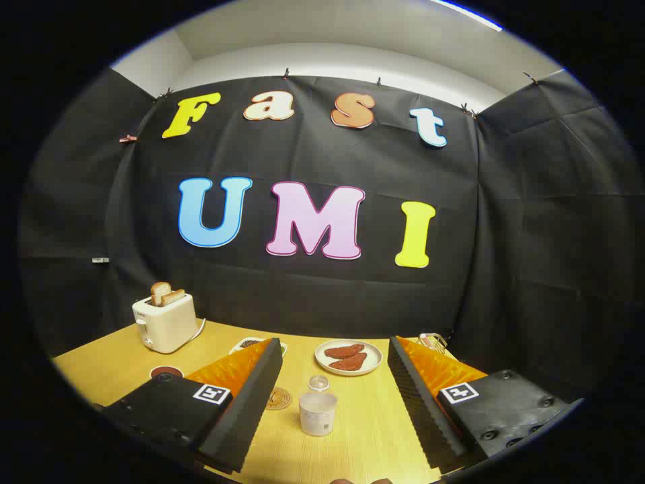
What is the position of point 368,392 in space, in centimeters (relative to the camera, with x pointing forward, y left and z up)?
(39.8, -10.2, -41.2)

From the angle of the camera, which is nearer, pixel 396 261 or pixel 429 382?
pixel 429 382

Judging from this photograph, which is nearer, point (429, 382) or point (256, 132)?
point (429, 382)

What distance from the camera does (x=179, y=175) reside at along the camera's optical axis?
0.787 meters

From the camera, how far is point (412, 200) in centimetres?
80.8

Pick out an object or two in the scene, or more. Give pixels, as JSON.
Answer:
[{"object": "wooden table", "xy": [119, 366]}]

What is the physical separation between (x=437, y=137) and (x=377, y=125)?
29.6 centimetres

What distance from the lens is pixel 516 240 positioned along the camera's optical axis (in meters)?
0.630

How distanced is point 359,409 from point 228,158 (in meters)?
1.035

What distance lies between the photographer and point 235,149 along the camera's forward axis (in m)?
0.792

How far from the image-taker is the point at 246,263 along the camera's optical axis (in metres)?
0.787

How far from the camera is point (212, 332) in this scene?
2.244 feet

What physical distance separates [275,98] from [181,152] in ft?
1.701

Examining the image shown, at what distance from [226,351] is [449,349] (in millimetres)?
971

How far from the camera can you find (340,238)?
2.613 feet

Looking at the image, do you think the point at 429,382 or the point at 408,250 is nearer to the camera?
the point at 429,382

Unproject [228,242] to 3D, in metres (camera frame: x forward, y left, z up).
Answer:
(0.787, 0.360, 0.001)

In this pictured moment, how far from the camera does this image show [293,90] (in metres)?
0.796
